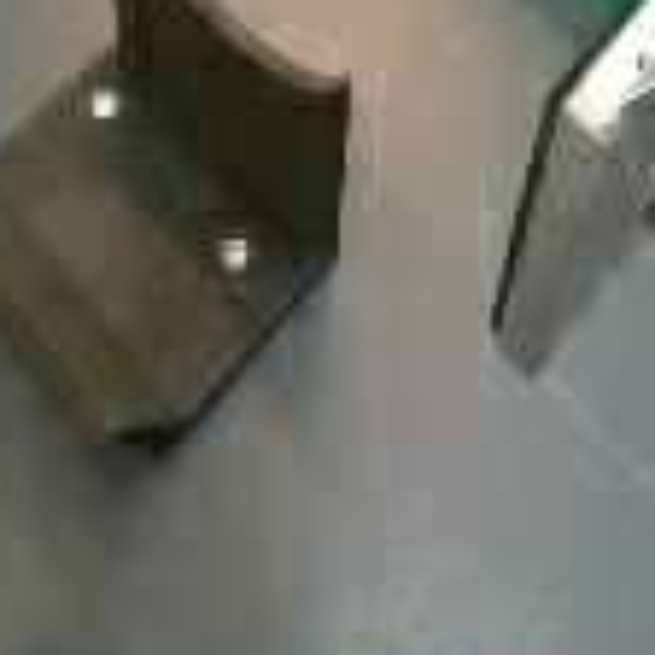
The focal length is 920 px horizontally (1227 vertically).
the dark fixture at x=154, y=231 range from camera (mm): 336
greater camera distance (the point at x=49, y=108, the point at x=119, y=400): point at x=49, y=108
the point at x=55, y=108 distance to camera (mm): 356
